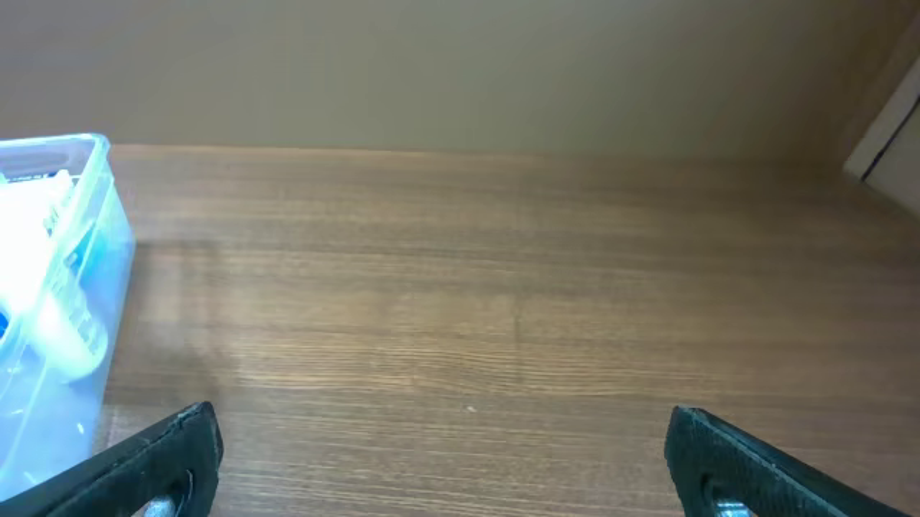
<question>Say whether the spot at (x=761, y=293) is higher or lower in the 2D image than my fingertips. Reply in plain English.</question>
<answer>In the 2D image, the spot at (x=761, y=293) appears higher than the fingertips.</answer>
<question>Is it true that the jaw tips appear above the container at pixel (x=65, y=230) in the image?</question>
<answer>No.</answer>
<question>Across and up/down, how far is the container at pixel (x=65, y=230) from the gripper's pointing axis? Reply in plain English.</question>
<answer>Move the gripper 22.5 cm to the left and 2.5 cm down.</answer>
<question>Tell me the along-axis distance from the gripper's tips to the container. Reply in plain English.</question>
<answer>That'd be 17.4 cm.</answer>
